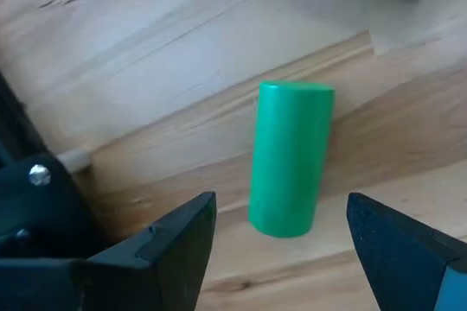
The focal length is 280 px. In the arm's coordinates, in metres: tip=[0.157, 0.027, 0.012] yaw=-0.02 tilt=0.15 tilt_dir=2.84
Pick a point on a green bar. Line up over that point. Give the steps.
Green bar: pixel (295, 103)
Going straight down, the gripper lands at: (287, 200)
Offset right in the image ≈ 0.002 m
Offset up in the image ≈ 0.039 m
Image right, in the arm's axes = (cos(yaw), sin(yaw)) = (cos(-0.02), sin(-0.02)) = (1.000, -0.020)
Image up, in the arm's axes = (-sin(yaw), cos(yaw)) = (0.020, 1.000)
Move = offset right × image right + offset up × image up = 0.002 × (1.000, -0.020) + 0.039 × (0.020, 1.000) = (0.003, 0.039) m
New position = tip + move = (0.157, 0.027) + (0.003, 0.039) = (0.160, 0.066) m
Distance to move = √(0.003² + 0.039²) = 0.039 m
Lined up already (within 0.02 m)? 0.039 ≥ 0.02, so no
